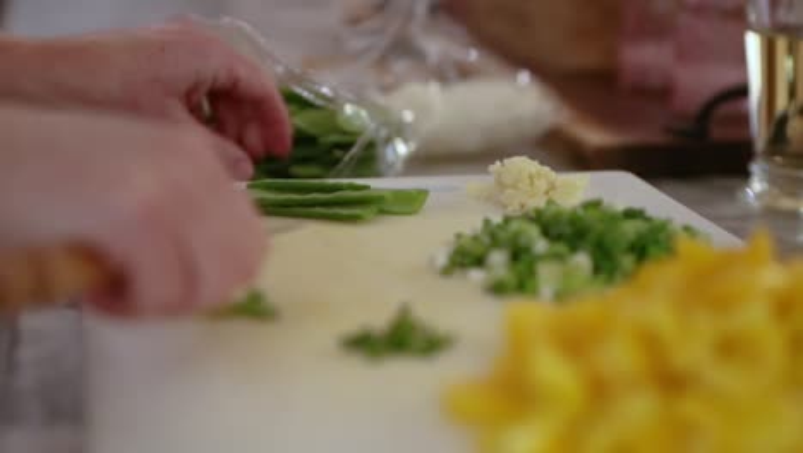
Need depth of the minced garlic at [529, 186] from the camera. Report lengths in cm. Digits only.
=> 93.5
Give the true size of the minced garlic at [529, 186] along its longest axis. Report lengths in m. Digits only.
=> 0.055
